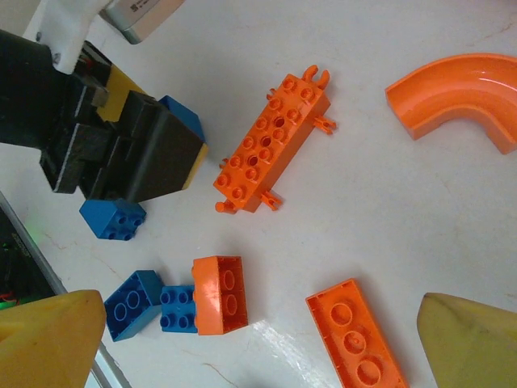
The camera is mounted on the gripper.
<question>To crop away whatever lies beyond the orange arch, on the side opposite the flat orange brick at (355, 331), which edge of the image would you trim, right or left?
A) left
B) right</question>
<answer>B</answer>
<question>Suppose a light puff of air blows the flat orange brick at (355, 331) slightly toward the camera's right. Do the flat orange brick at (355, 331) and the orange arch end up closer together or further apart?
A) further apart
B) closer together</question>
<answer>B</answer>
<question>Trimming the image from the bottom edge upward, which of the orange arch or the flat orange brick at (355, 331) stays visible longer?
A) the flat orange brick
B) the orange arch</question>
<answer>B</answer>
